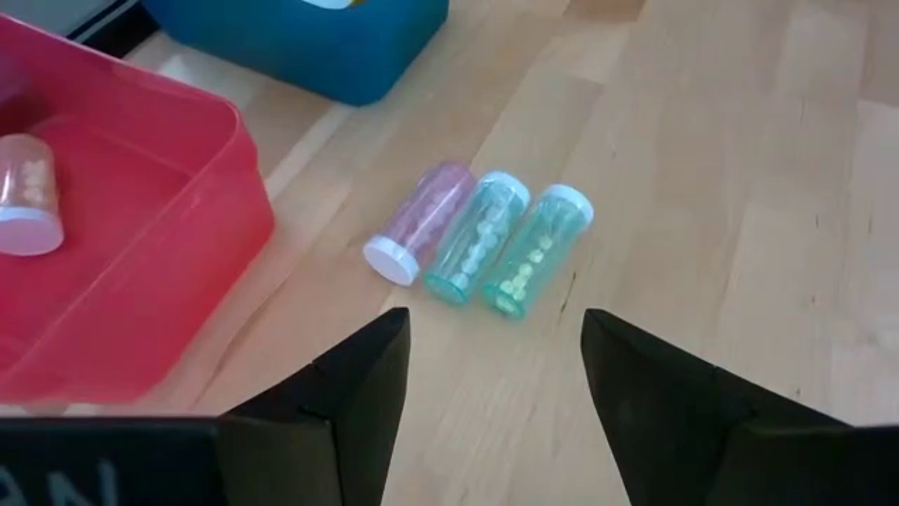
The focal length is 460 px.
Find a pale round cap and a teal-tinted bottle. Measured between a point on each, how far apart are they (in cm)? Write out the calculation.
Pale round cap: at (391, 260), depth ≈ 20.1 cm
Teal-tinted bottle: at (556, 222), depth ≈ 21.1 cm
Gap across the image ≈ 7.7 cm
Depth gap = 21.1 - 20.1 = 1.0 cm
Distance = √(gap across the image² + depth gap²) = √(7.7² + 1.0²) = 7.8 cm
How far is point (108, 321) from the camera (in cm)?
15.2
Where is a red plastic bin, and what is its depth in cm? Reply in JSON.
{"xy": [107, 301], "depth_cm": 14.7}
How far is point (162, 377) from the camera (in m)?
0.194
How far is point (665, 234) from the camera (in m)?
0.232
